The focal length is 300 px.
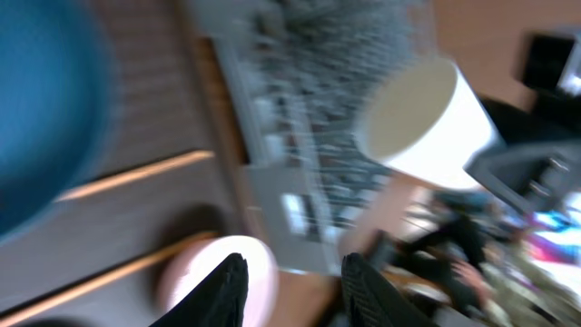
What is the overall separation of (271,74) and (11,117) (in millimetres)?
204

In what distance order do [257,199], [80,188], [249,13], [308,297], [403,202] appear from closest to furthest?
[80,188] < [249,13] < [257,199] < [308,297] < [403,202]

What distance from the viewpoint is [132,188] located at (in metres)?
0.267

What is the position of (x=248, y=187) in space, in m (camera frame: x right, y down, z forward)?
(-0.056, 0.029, 0.371)

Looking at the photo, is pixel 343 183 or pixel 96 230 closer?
pixel 96 230

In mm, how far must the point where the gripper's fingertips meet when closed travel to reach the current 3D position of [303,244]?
272

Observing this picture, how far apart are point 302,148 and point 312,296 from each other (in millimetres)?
297

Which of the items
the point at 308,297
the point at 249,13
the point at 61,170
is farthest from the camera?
the point at 308,297

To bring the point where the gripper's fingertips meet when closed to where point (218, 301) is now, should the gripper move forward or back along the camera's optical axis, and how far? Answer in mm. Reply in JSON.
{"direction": "back", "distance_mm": 30}

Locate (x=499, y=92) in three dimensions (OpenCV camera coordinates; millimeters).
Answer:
(508, -177, 717)

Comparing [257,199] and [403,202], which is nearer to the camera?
[257,199]

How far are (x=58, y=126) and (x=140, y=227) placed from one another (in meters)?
0.109

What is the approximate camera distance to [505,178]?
20.0cm

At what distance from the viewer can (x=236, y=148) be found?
0.356 metres

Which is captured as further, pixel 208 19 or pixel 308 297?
pixel 308 297

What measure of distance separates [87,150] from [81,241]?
0.085 metres

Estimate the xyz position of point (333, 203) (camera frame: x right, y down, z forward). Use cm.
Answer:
(6.4, 6.1, 46.4)

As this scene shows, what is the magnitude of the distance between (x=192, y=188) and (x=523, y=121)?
0.302m

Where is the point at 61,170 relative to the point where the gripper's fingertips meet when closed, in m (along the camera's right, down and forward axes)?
(-0.156, -0.030, 0.102)

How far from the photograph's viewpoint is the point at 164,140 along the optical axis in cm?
29.0

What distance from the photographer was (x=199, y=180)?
319 millimetres

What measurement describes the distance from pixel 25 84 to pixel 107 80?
0.056 meters

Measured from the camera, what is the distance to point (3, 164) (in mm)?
198

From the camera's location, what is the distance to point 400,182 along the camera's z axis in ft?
2.600

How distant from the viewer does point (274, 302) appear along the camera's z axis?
1.357 ft

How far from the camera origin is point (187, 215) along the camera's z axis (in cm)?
30.8

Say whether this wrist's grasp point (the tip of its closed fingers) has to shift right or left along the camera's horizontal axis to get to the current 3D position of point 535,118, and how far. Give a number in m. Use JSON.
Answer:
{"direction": "right", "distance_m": 0.187}
